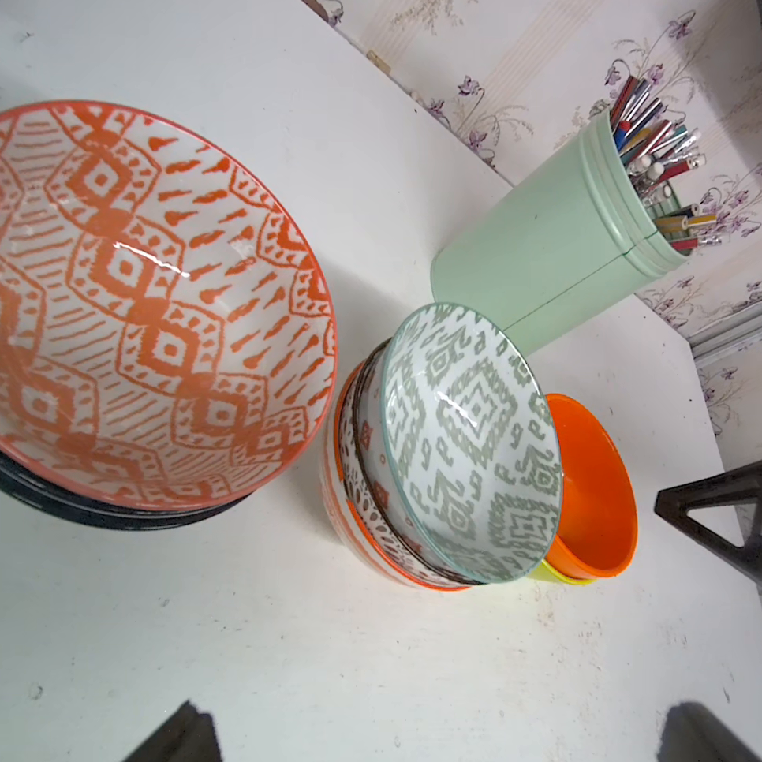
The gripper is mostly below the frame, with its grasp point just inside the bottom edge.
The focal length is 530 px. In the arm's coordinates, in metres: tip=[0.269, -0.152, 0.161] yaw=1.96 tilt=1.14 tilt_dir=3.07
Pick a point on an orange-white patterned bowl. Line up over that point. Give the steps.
Orange-white patterned bowl: pixel (106, 305)
Spot straight below the gripper: (149, 728)
Error right in the picture ≈ -0.058 m
Error up in the picture ≈ 0.125 m
Picture right, in the arm's axes = (cos(yaw), sin(yaw)) = (cos(1.96), sin(1.96)) = (-0.379, 0.925)
Picture up, in the arm's axes = (-sin(yaw), cos(yaw)) = (-0.925, -0.379)
Move = error right × picture right + error up × picture up = -0.058 × (-0.379, 0.925) + 0.125 × (-0.925, -0.379) = (-0.094, -0.101) m
New position = tip + move = (0.269, -0.152) + (-0.094, -0.101) = (0.175, -0.253) m
Distance to move = √((-0.094)² + (-0.101)²) = 0.138 m
Lined up before the move (within 0.02 m)? 0.138 ≥ 0.02, so no
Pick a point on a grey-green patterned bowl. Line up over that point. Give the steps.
Grey-green patterned bowl: pixel (472, 441)
Spot straight below the gripper: (149, 728)
Error right in the picture ≈ 0.120 m
Error up in the picture ≈ 0.130 m
Picture right, in the arm's axes = (cos(yaw), sin(yaw)) = (cos(1.96), sin(1.96)) = (-0.379, 0.925)
Picture up, in the arm's axes = (-sin(yaw), cos(yaw)) = (-0.925, -0.379)
Move = error right × picture right + error up × picture up = 0.120 × (-0.379, 0.925) + 0.130 × (-0.925, -0.379) = (-0.166, 0.062) m
New position = tip + move = (0.269, -0.152) + (-0.166, 0.062) = (0.103, -0.090) m
Distance to move = √((-0.166)² + 0.062²) = 0.177 m
Lined up before the move (within 0.02 m)? 0.177 ≥ 0.02, so no
